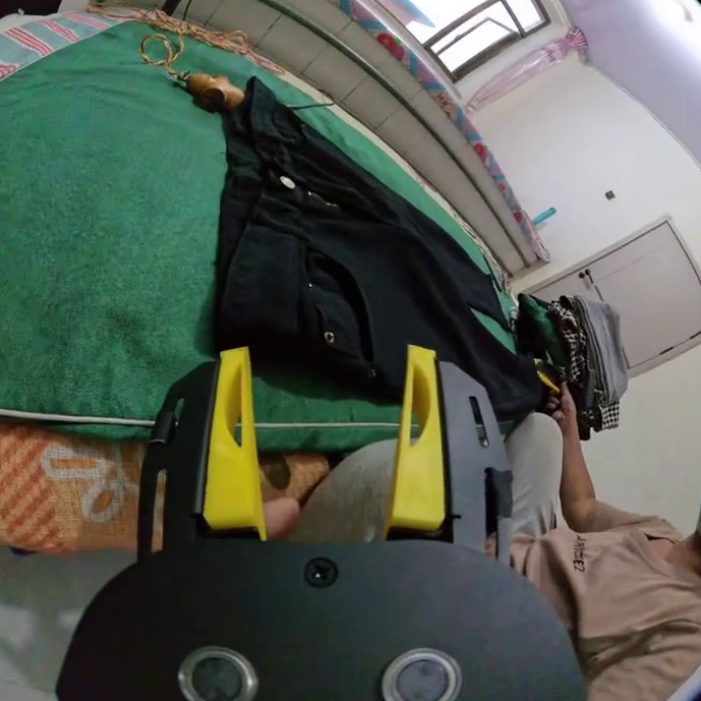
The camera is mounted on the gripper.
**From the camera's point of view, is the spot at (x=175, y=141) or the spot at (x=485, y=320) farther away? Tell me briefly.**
It's the spot at (x=485, y=320).

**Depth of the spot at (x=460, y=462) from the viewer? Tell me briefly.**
It's roughly 8 centimetres from the lens.

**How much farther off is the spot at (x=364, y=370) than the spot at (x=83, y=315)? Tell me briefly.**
15 centimetres, approximately.

